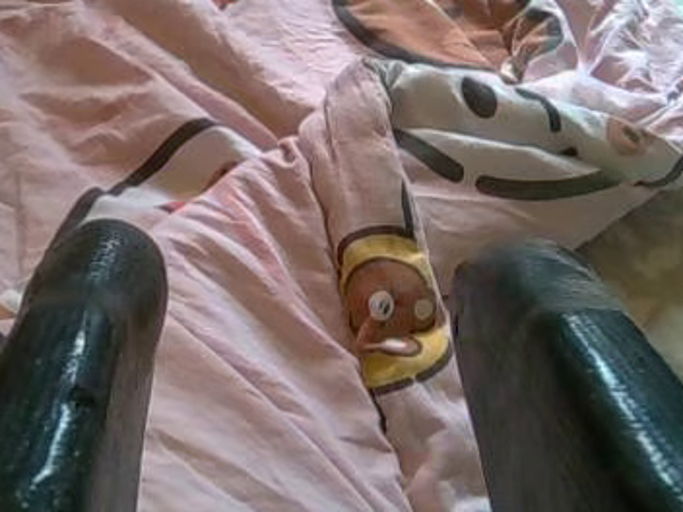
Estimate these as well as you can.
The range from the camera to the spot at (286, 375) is 31.8 cm.
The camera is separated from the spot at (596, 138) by 42.5 cm.
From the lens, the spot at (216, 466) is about 25.8 cm away.
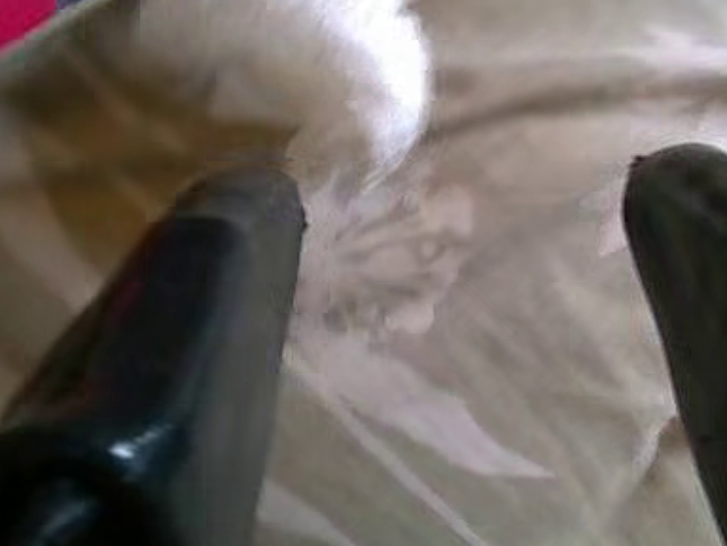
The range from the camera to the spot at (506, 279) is 16.8 cm.
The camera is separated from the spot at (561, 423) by 18.4 cm.
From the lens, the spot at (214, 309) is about 6.6 cm away.
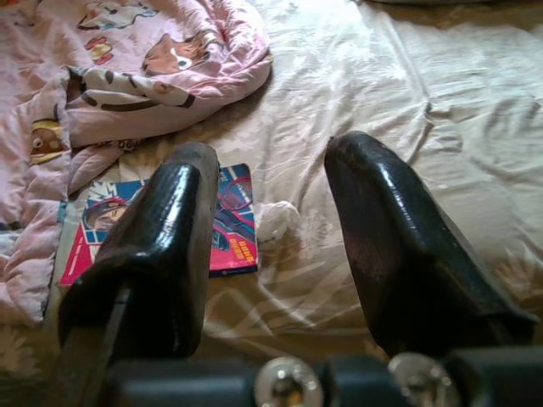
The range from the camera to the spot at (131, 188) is 44.5 cm.
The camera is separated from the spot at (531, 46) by 66.1 cm.
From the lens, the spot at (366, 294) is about 7.8 cm away.
